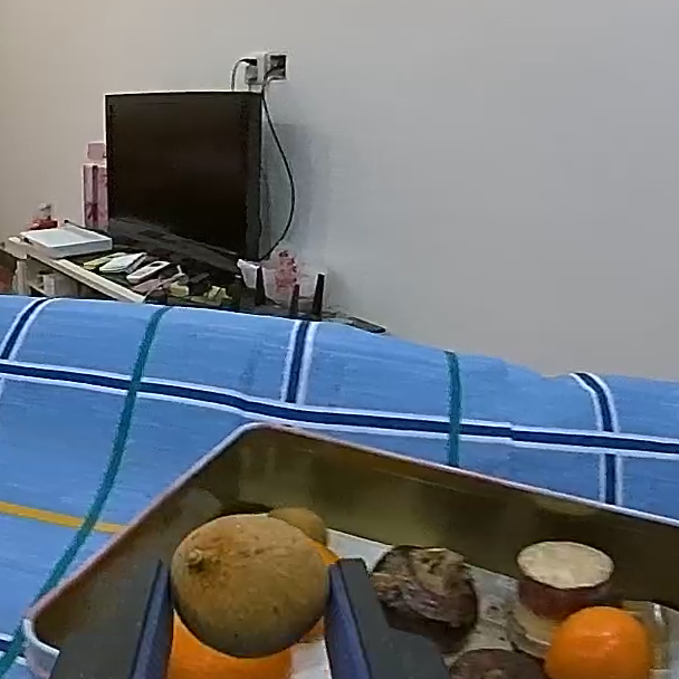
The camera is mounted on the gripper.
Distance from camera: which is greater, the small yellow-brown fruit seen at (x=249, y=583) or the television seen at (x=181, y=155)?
the television

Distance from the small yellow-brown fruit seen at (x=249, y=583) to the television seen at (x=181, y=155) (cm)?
approx. 194.1 centimeters

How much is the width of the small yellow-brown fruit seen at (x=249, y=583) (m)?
approx. 0.026 meters

